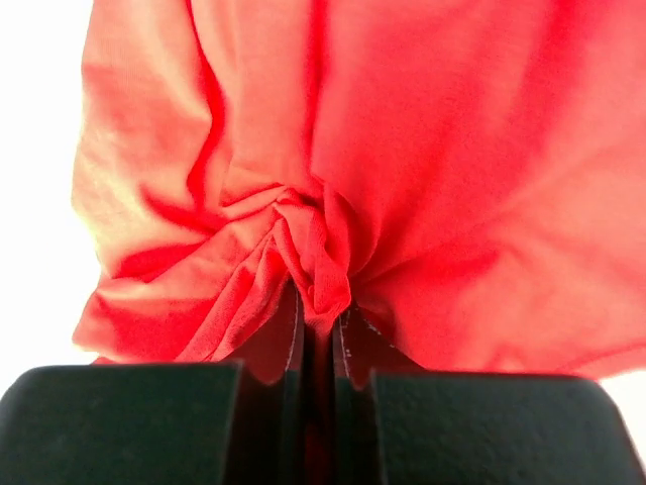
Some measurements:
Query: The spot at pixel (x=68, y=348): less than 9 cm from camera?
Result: no
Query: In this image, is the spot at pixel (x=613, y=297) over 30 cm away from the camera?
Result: no
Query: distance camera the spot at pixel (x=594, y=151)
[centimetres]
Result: about 11.5 cm
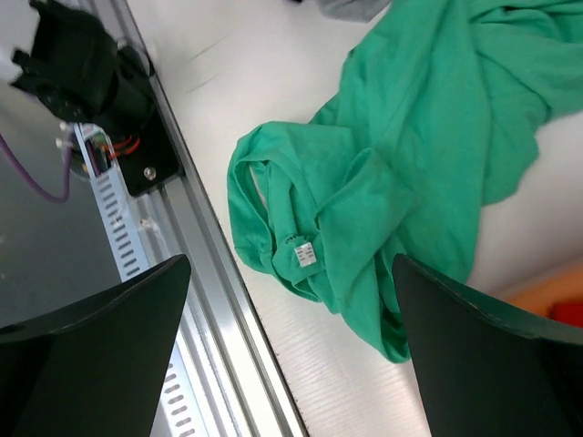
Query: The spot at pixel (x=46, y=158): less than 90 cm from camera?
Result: yes
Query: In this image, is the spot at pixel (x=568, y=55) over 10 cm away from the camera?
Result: yes
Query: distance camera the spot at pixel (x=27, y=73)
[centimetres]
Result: about 27.9 cm
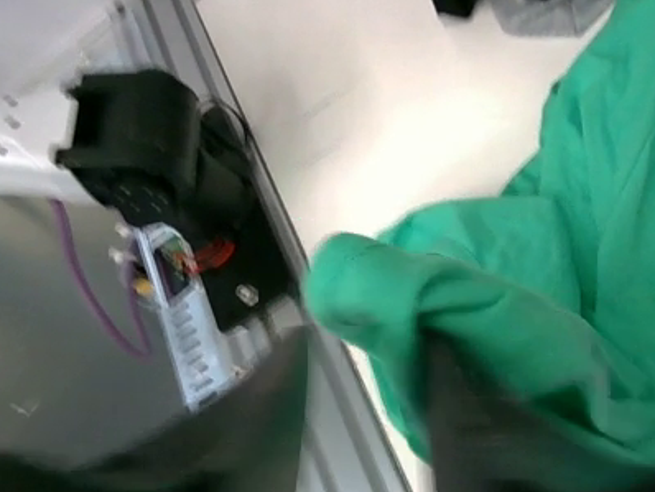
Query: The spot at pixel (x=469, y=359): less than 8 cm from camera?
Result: no
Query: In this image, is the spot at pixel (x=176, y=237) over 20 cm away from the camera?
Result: yes
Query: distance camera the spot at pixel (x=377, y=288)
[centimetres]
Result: about 12.7 cm
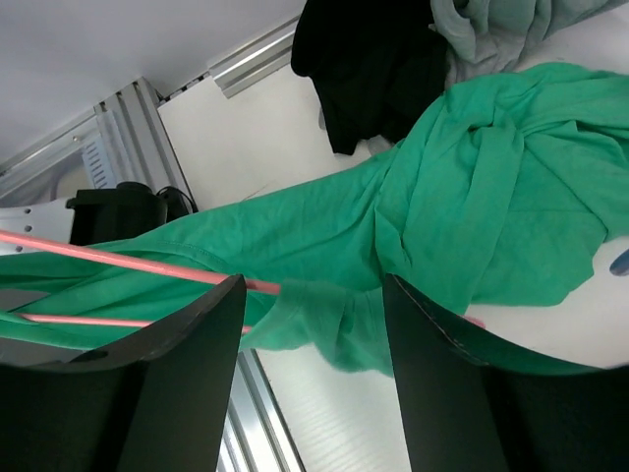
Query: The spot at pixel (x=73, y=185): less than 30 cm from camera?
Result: no
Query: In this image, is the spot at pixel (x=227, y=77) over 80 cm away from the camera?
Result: no
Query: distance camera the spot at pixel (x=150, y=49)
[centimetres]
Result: about 53.5 cm
